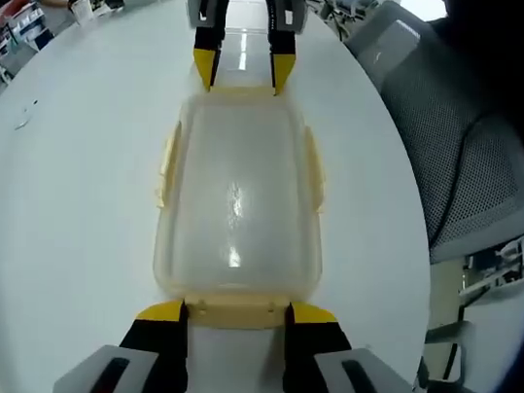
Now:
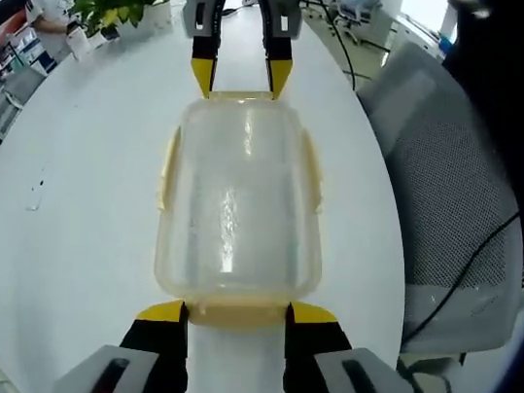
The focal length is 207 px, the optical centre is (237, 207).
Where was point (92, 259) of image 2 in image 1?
[73, 140]
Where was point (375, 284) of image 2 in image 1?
[385, 166]
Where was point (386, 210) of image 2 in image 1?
[380, 112]
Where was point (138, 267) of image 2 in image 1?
[121, 134]
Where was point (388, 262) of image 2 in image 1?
[392, 150]
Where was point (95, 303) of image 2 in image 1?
[61, 184]
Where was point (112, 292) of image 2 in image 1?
[84, 165]
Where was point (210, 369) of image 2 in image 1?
[191, 250]
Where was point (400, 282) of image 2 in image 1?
[409, 174]
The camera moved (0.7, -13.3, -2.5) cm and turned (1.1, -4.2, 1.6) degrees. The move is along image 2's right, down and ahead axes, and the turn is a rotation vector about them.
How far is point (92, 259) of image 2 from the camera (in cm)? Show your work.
In image 1: (73, 140)
Lens distortion: too large to triangulate
Depth ≈ 20.9 cm
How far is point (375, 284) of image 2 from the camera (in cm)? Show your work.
In image 1: (385, 166)
Lens distortion: too large to triangulate
Depth ≈ 18.7 cm
